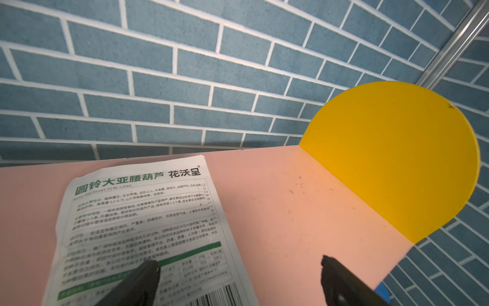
(1) whats the distance to the white seed bag at pixel (142, 222) from the gripper fingers
Solution: The straight-line distance between the gripper tips and the white seed bag at pixel (142, 222) is 3.3 in.
